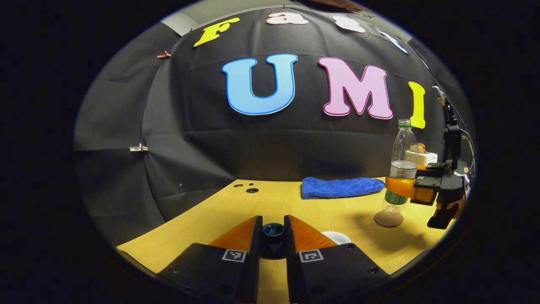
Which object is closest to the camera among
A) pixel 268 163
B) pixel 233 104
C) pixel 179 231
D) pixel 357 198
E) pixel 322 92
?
pixel 179 231

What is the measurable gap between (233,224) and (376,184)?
0.52m

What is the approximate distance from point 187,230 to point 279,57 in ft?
2.50

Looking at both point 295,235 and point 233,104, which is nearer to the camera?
point 295,235

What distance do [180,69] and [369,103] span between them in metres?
0.96

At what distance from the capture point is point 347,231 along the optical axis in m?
0.23

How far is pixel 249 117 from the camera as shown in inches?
21.11

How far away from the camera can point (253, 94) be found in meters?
0.50

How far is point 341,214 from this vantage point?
31.2 cm

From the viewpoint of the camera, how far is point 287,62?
0.44 meters

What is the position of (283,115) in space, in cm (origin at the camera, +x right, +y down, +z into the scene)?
(5.3, -17.3, 51.5)

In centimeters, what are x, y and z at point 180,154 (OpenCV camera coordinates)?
(-46.9, 0.8, 59.2)

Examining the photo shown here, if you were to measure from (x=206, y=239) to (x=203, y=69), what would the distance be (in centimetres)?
77.1

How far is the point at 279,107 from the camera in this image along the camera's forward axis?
504 millimetres

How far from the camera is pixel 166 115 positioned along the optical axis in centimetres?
50.9

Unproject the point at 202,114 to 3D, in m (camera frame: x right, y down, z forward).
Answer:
(-0.322, -0.212, 0.557)

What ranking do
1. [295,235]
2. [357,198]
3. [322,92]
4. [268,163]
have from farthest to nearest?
1. [268,163]
2. [322,92]
3. [357,198]
4. [295,235]

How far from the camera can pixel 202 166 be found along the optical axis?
65.5 cm

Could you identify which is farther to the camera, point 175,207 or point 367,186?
point 175,207

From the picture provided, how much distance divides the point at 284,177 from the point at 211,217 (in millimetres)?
395

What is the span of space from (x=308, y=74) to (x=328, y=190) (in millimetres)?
533

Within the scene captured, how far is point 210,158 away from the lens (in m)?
0.65

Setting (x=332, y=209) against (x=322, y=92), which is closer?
(x=332, y=209)
